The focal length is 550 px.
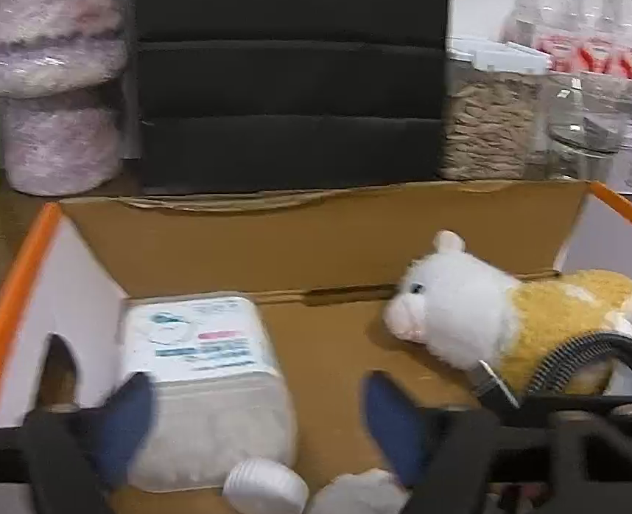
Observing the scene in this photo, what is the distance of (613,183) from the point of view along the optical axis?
19.95 inches

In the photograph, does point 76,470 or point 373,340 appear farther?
point 373,340

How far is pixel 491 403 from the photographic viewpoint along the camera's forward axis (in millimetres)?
180

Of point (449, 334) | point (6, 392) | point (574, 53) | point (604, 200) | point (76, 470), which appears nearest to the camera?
point (76, 470)

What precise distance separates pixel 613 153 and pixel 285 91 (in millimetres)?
333

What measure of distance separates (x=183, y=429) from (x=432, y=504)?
0.451 ft

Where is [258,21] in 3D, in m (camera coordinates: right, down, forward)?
(-0.042, -0.184, 0.401)

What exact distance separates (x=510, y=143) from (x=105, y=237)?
1.257 ft

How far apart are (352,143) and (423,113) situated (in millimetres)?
68

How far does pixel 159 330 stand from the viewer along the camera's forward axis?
0.725 feet

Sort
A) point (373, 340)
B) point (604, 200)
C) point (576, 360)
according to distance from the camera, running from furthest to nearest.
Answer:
point (604, 200), point (373, 340), point (576, 360)

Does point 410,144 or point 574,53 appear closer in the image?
point 410,144

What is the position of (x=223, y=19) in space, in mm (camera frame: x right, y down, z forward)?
(-69, -184, 395)

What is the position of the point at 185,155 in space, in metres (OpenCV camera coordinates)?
(-0.106, -0.083, 0.438)

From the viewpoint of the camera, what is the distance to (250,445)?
0.643 feet

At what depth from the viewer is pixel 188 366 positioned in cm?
20.1

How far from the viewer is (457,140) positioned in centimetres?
48.6

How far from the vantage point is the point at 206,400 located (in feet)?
0.632

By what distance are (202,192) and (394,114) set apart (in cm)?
17.5

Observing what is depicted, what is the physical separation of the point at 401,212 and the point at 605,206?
5.38 inches

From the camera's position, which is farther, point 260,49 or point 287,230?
point 260,49

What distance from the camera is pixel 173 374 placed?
0.198 m

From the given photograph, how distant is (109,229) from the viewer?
0.274m
